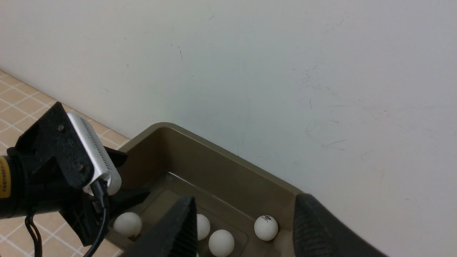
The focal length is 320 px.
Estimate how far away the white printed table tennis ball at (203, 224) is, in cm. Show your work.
Actual span ~ 3.5 cm
Endpoints: (203, 215), (203, 238)
Span in the image = 238 - 215 = 23 px
Depth = focal length * actual span / span in the image = 320 * 3.5 / 23 = 48.7 cm
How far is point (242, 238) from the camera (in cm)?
54.1
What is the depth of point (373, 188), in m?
0.469
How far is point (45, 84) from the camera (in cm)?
69.4
